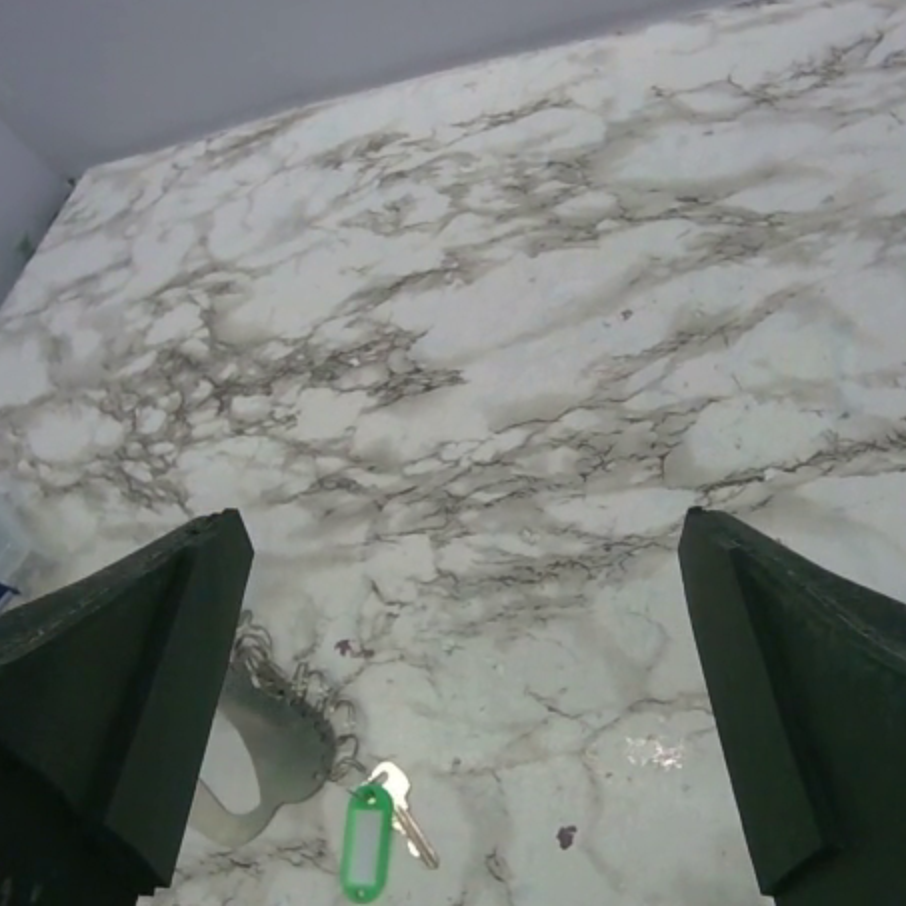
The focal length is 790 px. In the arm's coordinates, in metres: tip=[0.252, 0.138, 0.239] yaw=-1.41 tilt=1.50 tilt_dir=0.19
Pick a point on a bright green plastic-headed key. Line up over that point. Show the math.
Bright green plastic-headed key: pixel (367, 847)
Spot straight below the gripper: (694, 777)
Gap right in the picture ≈ -0.151 m
Gap up in the picture ≈ -0.017 m
Picture right, in the arm's axes = (cos(yaw), sin(yaw)) = (cos(-1.41), sin(-1.41)) = (0.160, -0.987)
Picture up, in the arm's axes = (-sin(yaw), cos(yaw)) = (0.987, 0.160)
Move = gap right · picture right + gap up · picture up = -0.151 · (0.160, -0.987) + (-0.017) · (0.987, 0.160) = (-0.041, 0.146) m
Goal = tip + move = (0.252, 0.138) + (-0.041, 0.146) = (0.211, 0.284) m
Length of the move = √((-0.041)² + 0.146²) = 0.152 m
Lined up already (within 0.02 m)? 0.152 ≥ 0.02, so no
